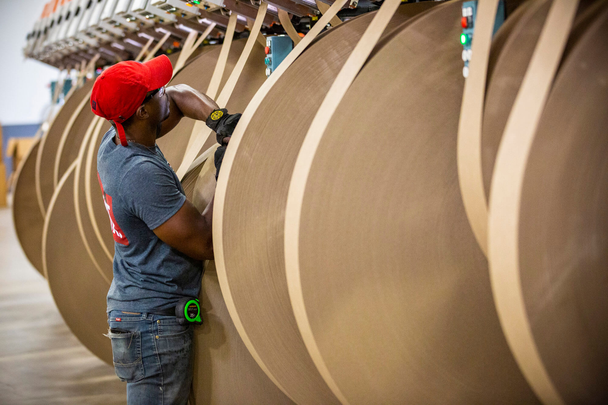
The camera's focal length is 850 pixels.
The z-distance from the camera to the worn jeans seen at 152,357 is 269.8 centimetres.
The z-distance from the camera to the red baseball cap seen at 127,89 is 258.8 centimetres.
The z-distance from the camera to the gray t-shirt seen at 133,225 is 265.6 centimetres.
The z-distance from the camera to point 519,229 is 197.3 centimetres.
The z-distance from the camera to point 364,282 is 240.8 centimetres.
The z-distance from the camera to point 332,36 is 270.7 centimetres.
